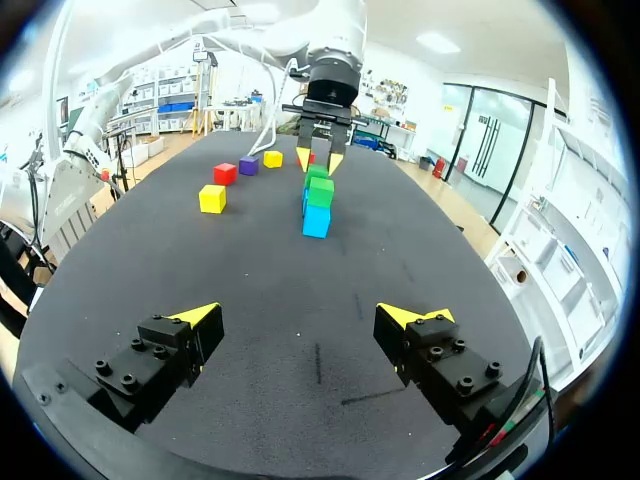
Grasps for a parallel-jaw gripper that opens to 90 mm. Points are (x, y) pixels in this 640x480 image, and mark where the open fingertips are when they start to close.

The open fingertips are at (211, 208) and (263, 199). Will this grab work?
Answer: No

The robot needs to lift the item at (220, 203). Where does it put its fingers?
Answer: [[197, 202], [230, 205]]

